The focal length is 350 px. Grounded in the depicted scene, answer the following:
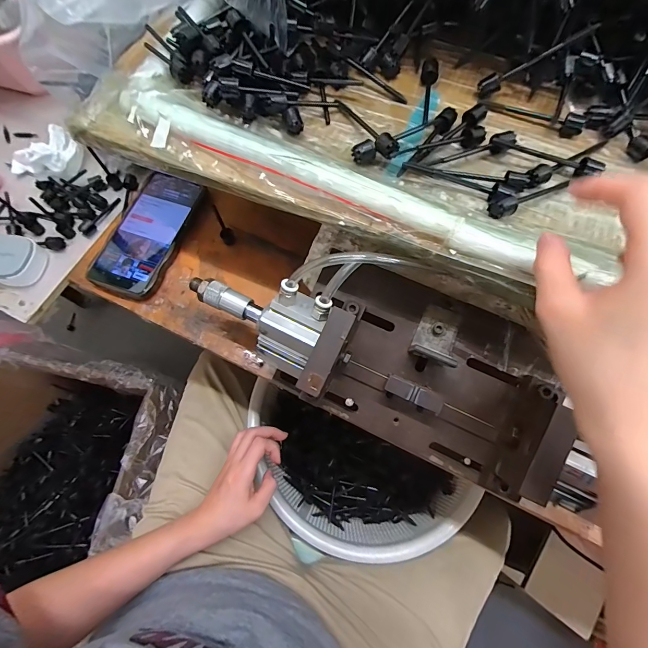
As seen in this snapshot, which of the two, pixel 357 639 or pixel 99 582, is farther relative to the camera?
pixel 357 639

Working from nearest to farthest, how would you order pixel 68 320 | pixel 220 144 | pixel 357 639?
pixel 220 144 → pixel 357 639 → pixel 68 320

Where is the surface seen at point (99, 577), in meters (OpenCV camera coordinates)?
(-0.218, 0.246, 0.339)

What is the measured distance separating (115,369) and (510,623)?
1048 millimetres

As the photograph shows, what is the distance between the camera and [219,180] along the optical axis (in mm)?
286

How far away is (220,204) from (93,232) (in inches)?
6.21

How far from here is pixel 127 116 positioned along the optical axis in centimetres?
29.5

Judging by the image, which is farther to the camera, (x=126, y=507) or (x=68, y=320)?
(x=68, y=320)

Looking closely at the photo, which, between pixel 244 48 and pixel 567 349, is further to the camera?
pixel 244 48

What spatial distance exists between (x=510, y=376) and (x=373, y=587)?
32.2 cm

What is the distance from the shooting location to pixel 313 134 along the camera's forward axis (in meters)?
0.299

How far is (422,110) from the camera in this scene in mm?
305

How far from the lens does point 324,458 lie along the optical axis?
51.5 centimetres

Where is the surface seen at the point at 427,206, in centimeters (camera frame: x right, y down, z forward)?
(7.4, -8.4, 25.0)

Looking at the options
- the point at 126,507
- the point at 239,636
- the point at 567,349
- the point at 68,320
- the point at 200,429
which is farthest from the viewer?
the point at 68,320

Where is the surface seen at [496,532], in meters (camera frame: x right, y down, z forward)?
(0.266, 0.322, 0.539)

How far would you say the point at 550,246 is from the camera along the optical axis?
0.683 ft

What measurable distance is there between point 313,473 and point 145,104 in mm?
475

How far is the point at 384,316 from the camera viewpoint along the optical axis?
334 mm

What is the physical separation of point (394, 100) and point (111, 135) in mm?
248

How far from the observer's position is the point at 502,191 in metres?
0.259

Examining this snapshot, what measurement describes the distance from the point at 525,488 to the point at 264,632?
26.6cm

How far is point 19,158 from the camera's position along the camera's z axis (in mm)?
426
